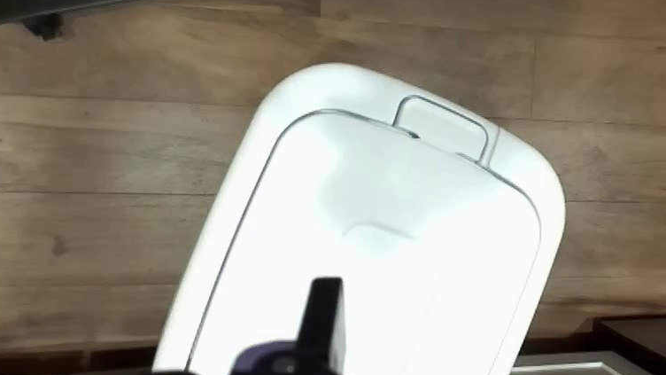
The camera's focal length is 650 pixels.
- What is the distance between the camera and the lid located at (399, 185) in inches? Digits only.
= 22.1
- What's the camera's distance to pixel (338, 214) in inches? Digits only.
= 21.9
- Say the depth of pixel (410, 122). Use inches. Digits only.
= 22.3
